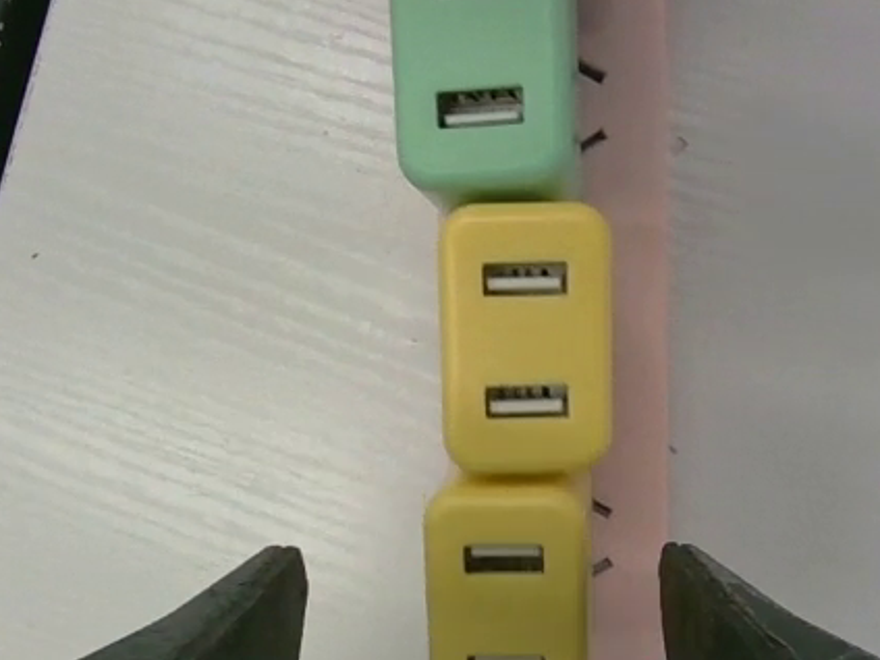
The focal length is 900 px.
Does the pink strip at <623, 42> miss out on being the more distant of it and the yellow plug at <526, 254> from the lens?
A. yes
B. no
B

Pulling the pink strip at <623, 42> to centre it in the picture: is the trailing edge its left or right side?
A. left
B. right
B

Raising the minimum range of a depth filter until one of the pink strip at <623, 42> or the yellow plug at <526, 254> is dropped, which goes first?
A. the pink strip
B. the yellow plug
B

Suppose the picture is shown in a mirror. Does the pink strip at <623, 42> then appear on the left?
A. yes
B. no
A

